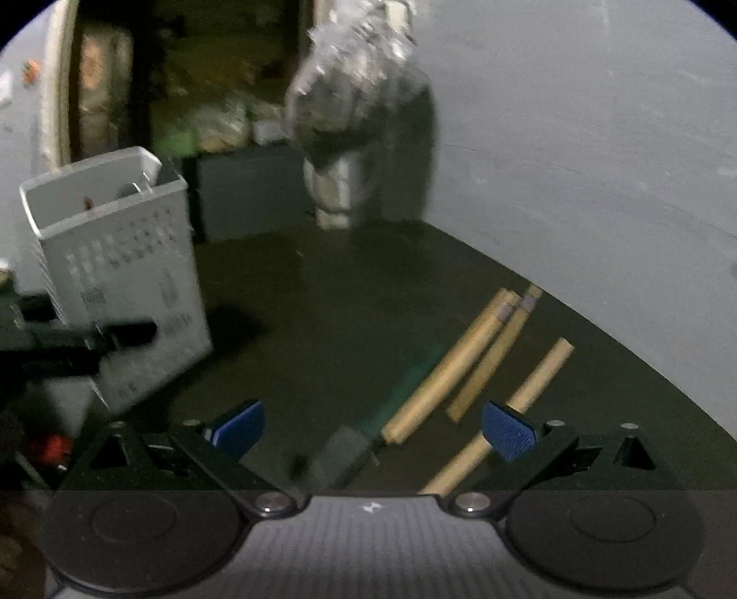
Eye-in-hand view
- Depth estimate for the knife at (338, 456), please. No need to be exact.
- 187 mm
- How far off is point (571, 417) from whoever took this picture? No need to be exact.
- 204 mm
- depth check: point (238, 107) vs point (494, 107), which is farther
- Point (238, 107)
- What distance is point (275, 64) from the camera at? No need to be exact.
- 1498 mm
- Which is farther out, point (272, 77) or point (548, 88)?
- Point (272, 77)
